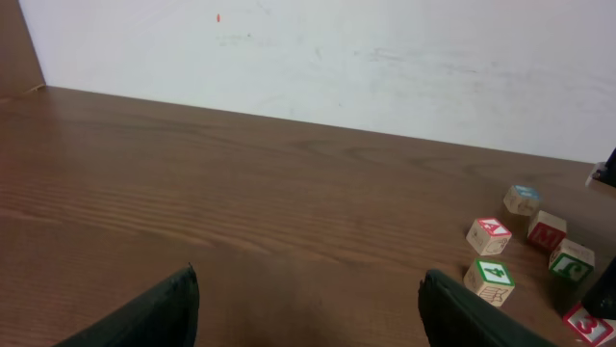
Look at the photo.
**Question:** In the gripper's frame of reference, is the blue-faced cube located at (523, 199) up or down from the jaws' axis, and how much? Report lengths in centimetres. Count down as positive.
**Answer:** 14.3

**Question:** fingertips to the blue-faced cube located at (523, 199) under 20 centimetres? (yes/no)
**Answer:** No

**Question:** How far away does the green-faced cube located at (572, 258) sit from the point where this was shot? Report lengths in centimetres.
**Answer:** 32.9

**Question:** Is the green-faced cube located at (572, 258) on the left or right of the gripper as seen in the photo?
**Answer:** right

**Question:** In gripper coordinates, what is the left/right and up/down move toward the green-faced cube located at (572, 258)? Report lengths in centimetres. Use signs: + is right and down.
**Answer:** 27.9, 15.3

